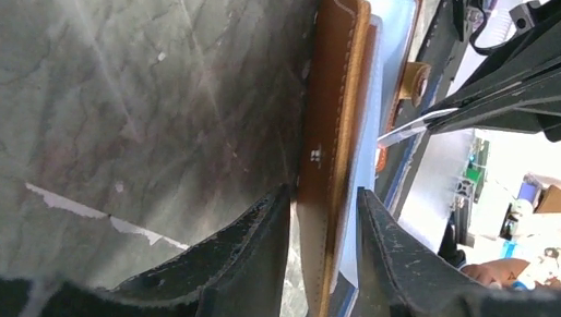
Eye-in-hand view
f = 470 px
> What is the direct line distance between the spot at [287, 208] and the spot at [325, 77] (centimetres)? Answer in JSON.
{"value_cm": 5.7}
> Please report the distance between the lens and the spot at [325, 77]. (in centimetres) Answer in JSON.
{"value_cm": 17.0}
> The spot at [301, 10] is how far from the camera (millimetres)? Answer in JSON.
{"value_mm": 181}
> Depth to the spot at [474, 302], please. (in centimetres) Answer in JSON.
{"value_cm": 3.2}
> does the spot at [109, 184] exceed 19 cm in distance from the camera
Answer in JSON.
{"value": false}
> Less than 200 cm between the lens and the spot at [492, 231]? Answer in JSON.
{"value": true}
